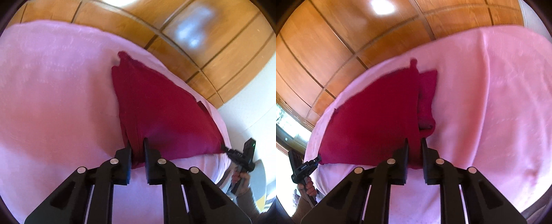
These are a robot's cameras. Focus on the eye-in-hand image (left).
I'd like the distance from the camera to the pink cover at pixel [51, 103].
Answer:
11 centimetres
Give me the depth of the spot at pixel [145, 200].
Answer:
11 centimetres
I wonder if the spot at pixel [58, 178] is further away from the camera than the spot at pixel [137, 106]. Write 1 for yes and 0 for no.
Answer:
0
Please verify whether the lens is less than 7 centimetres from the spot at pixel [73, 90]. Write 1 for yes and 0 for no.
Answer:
0
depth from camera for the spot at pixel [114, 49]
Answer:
29 centimetres
